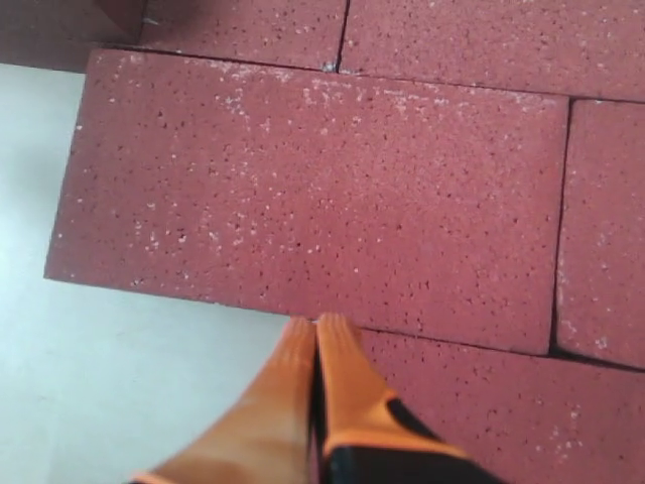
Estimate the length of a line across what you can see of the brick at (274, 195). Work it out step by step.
Physical size ≈ 24.0 cm
Edges: (67, 173), (557, 226)
Size in pixels = √((557 − 67)² + (226 − 173)²) = 493 px
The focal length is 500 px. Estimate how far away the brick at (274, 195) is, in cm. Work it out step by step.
Depth = focal length × physical size ÷ size in pixels = 500 × 24.0 ÷ 493 = 24.3 cm
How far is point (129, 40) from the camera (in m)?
0.258
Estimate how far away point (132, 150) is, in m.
0.254
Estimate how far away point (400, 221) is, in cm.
23.4
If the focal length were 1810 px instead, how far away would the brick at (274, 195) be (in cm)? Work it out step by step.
Depth = focal length × physical size ÷ size in pixels = 1810 × 24.0 ÷ 493 = 88.1 cm
